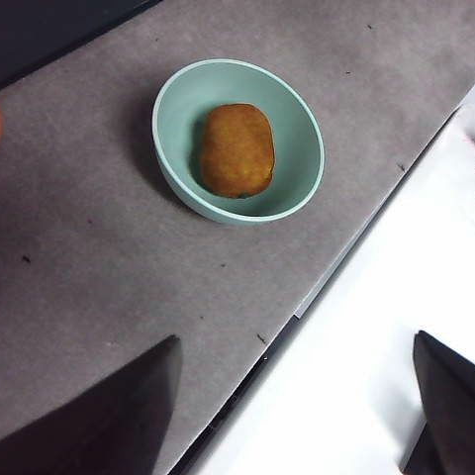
Operator: Can you tell how far the golden fruit @ (237,149) is from the camera? Reply in plain English.
Robot: The golden fruit @ (237,149) appears at a camera distance of 31.0 cm.
Operator: Can you tell how far the bowl @ (173,139) is from the camera? Reply in plain English.
Robot: The bowl @ (173,139) appears at a camera distance of 33.0 cm.
Operator: Looking at the picture, what's the actual width of the golden fruit @ (237,149)? Reply in plain English.
Robot: The golden fruit @ (237,149) has a width of 5.2 cm.
